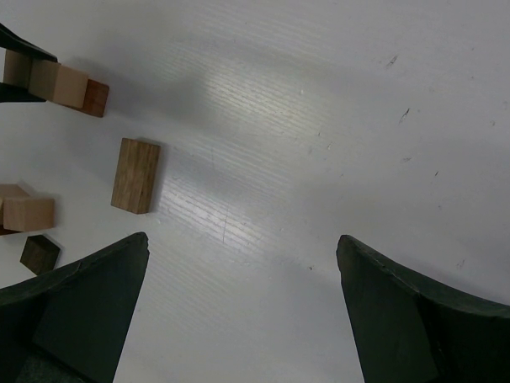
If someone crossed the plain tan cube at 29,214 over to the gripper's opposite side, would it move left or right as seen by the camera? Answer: Right.
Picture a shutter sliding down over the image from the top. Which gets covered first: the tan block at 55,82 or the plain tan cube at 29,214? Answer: The tan block.
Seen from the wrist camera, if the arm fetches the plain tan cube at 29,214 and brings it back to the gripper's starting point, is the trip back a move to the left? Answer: No.
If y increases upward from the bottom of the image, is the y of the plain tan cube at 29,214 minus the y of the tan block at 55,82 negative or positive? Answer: Negative.
